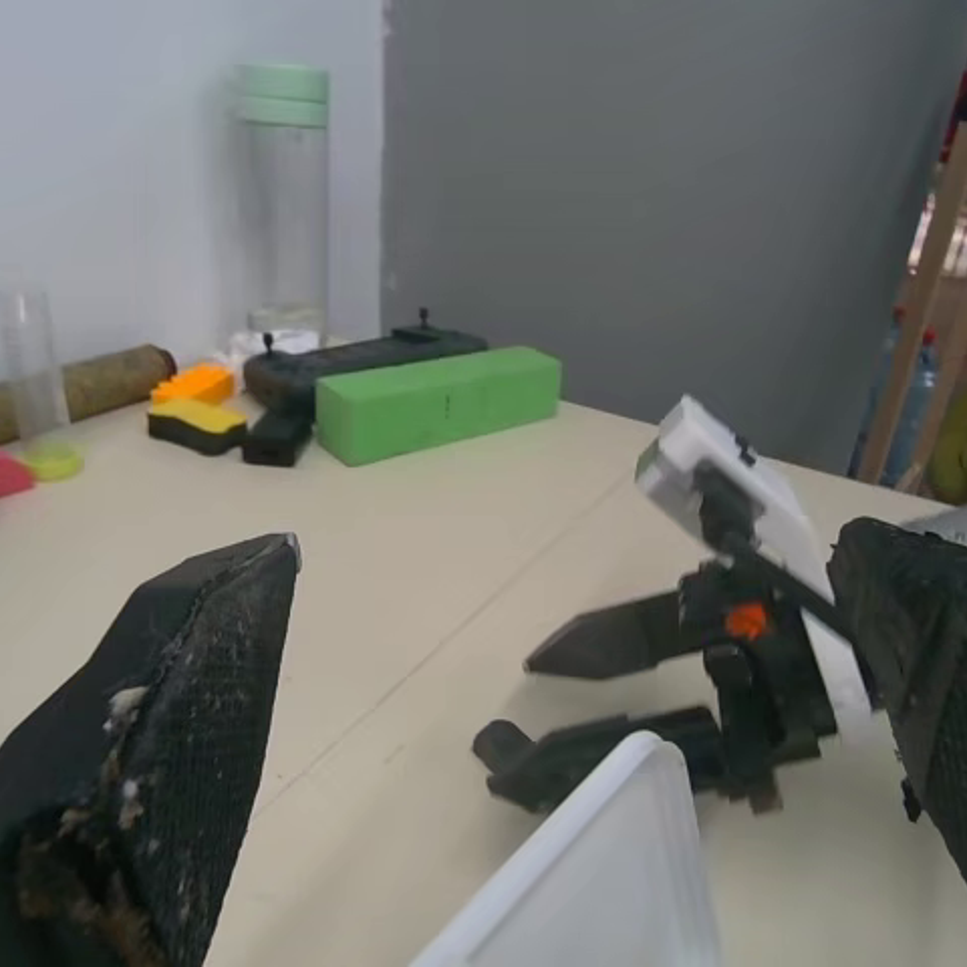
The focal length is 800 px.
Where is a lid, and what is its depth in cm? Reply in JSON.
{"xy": [283, 95], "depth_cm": 65.1}
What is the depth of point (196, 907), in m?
0.069
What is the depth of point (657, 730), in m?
0.253
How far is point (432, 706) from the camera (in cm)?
34.1
